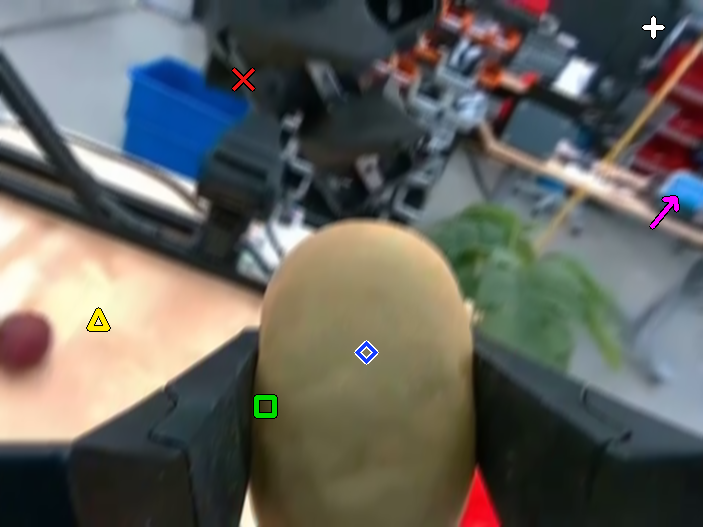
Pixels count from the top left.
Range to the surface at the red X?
23.8 cm
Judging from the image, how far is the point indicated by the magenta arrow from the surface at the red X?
260.5 cm
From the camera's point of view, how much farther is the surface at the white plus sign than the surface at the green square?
398.9 cm
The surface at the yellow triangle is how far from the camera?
42.8 cm
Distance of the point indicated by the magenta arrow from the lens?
231.9 cm
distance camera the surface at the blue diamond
8.4 cm
